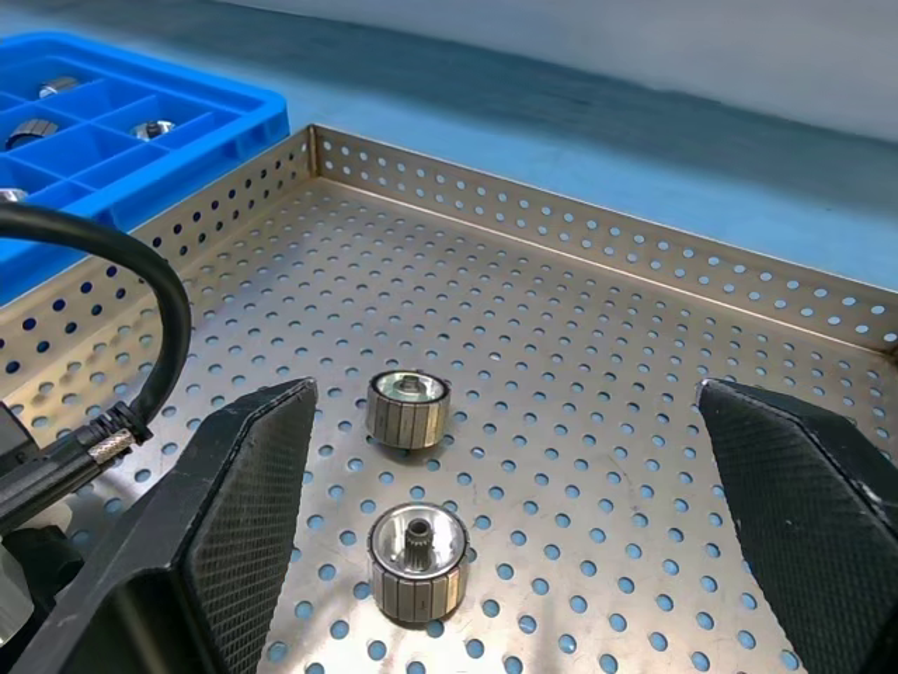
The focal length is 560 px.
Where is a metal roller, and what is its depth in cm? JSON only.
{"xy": [407, 400], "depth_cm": 23.1}
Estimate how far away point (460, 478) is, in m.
0.240
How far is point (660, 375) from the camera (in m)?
0.289
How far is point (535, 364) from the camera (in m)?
0.288
